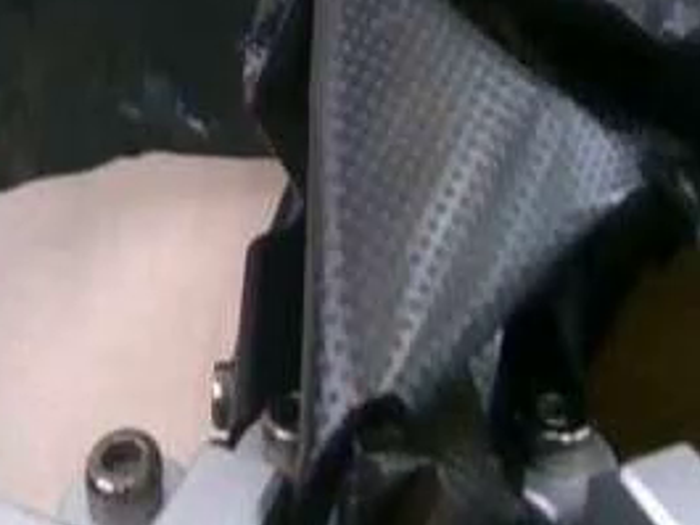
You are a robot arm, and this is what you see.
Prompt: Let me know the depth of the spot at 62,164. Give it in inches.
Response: 11.1 in

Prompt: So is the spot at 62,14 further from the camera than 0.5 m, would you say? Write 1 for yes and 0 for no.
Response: 0

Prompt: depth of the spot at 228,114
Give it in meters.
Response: 0.326 m

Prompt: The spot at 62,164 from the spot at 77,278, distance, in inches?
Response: 3.4 in

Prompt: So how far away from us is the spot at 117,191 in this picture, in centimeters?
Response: 34.8 cm

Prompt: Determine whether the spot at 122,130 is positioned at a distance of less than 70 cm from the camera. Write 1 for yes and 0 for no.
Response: 1

